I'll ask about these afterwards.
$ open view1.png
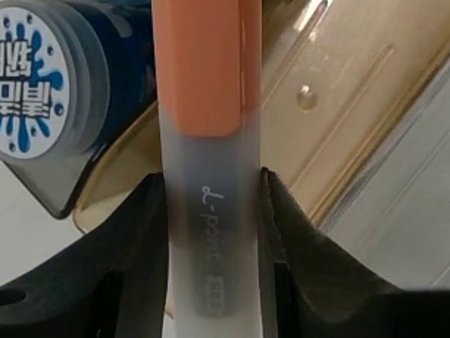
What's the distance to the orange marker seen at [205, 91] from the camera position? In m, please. 0.123 m
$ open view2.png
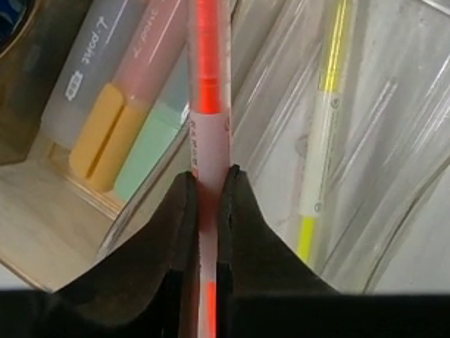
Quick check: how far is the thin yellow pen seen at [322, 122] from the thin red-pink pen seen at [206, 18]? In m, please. 0.110 m
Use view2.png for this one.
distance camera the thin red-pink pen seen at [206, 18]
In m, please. 0.122 m
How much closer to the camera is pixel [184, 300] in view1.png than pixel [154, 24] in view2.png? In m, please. 0.072 m
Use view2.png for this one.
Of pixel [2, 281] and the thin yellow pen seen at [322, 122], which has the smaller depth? the thin yellow pen seen at [322, 122]
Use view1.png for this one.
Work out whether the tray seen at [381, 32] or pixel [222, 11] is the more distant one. the tray seen at [381, 32]
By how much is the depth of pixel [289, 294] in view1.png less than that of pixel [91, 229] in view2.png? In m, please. 0.176 m
